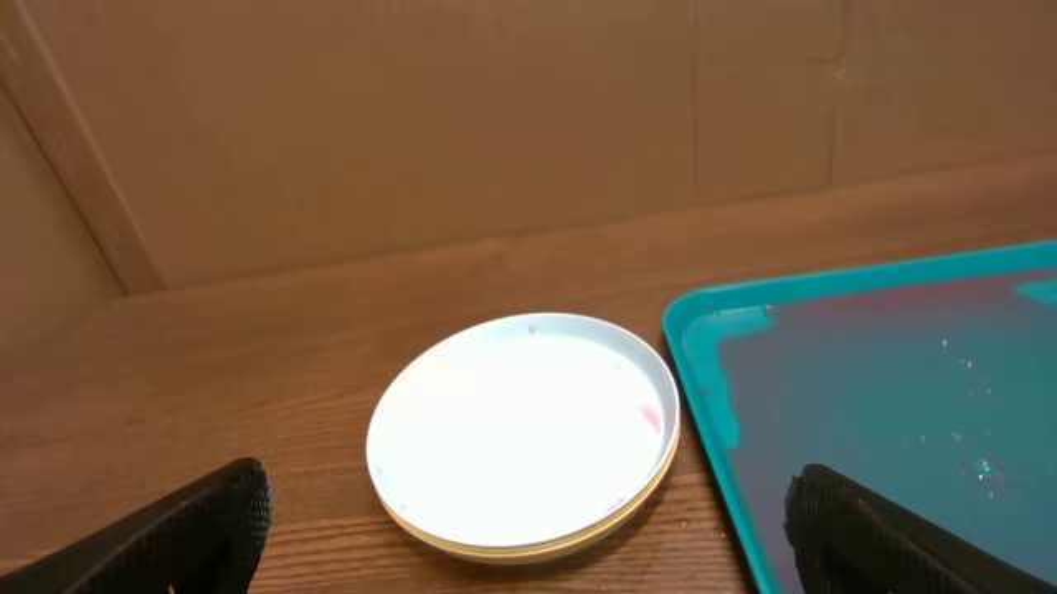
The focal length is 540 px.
From the smeared plate at column 522, row 434 to the teal tray at column 871, row 372 it is 22.2 centimetres.
The smeared plate at column 522, row 434 measures 18.0 centimetres across.
